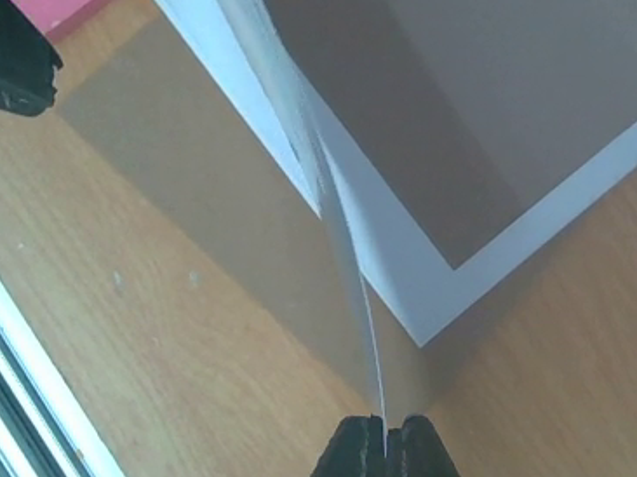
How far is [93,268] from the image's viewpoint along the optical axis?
436 millimetres

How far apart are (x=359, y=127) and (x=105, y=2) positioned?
7.12 inches

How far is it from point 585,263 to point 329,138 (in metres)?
0.20

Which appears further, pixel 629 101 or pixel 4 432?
pixel 629 101

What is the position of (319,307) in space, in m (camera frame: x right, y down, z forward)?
(0.001, 0.044, 0.447)

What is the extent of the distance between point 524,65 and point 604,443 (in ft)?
0.89

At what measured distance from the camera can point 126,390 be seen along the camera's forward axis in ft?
1.42

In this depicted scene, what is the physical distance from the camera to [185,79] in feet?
1.47

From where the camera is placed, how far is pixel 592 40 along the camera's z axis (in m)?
0.48

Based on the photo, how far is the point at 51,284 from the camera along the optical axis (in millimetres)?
433

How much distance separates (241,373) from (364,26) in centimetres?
24.4

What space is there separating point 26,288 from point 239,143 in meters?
0.15

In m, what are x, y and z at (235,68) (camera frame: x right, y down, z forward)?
(-0.053, -0.111, 0.451)

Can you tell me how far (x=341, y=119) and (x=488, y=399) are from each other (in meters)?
0.21

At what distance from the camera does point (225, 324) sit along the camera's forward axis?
44.3cm

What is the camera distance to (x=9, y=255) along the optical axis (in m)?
0.43

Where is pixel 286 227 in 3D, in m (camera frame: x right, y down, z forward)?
(-0.020, -0.008, 0.448)

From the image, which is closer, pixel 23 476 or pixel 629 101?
pixel 23 476

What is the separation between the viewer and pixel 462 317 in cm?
45.7

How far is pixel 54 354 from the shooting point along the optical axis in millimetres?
430
